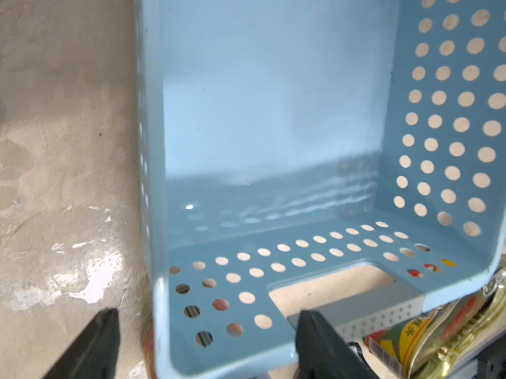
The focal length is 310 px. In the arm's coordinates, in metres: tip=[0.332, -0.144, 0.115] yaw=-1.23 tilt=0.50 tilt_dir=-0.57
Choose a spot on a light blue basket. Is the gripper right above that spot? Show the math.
Light blue basket: pixel (331, 137)
Going straight down, the gripper lands at: (150, 216)
Gap right in the image ≈ 0.131 m
Gap up in the image ≈ 0.038 m
Image right, in the arm's axes = (cos(yaw), sin(yaw)) = (cos(-1.23), sin(-1.23)) = (0.334, -0.942)
Image up, in the arm's axes = (-sin(yaw), cos(yaw)) = (0.942, 0.334)
Move = gap right × image right + gap up × image up = 0.131 × (0.334, -0.942) + 0.038 × (0.942, 0.334) = (0.080, -0.111) m
Goal = tip + move = (0.332, -0.144) + (0.080, -0.111) = (0.412, -0.255) m
Length of the move = √(0.080² + (-0.111)²) = 0.137 m
Lined up (within 0.02 m)? 0.137 ≥ 0.02, so no
